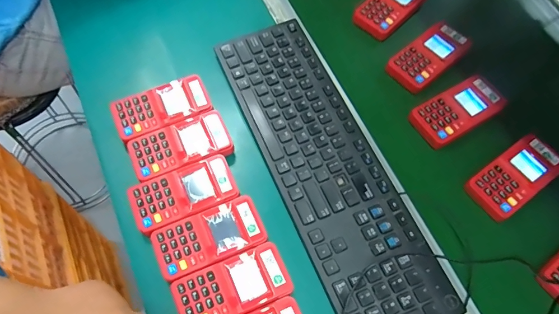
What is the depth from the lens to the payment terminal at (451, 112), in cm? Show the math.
Edge pixels: (419, 133), (494, 87)
Real size across the view ~ 11.9 cm
Size in the image = sqrt((494 - 419)**2 + (133 - 87)**2) = 88 px
Focal length ~ 370 px
Depth = focal length * real size / size in the image = 370 * 11.9 / 88 = 50.0 cm
